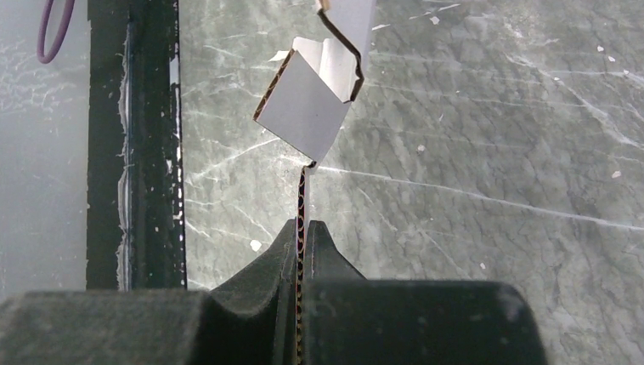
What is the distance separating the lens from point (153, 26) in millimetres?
407

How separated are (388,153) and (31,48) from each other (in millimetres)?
480

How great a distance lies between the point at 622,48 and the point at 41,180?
1.850 ft

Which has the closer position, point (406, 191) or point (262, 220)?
point (406, 191)

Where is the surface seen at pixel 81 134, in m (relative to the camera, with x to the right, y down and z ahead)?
(-0.267, -0.053, 0.407)

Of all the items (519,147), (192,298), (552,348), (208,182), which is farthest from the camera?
(208,182)

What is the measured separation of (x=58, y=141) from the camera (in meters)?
0.417

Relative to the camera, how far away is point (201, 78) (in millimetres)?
375

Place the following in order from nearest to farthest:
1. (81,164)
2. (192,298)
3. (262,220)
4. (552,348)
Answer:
(192,298) → (552,348) → (262,220) → (81,164)

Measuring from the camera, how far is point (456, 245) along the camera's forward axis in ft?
0.890

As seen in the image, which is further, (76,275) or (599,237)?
(76,275)

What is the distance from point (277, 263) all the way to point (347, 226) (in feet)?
0.672

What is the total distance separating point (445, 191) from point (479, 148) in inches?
1.62

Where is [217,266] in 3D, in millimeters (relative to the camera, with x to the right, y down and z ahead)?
(-94, 75, 329)

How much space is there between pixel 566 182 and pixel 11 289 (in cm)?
54.2

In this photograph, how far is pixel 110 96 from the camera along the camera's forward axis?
1.318 ft

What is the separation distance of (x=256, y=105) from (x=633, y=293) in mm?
320

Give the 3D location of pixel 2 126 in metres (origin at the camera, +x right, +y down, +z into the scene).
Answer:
(-0.397, -0.070, 0.454)

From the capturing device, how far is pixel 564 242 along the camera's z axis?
250mm

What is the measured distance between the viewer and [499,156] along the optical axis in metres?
0.274

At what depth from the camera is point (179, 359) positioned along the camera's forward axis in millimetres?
30

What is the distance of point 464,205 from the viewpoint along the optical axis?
275 mm
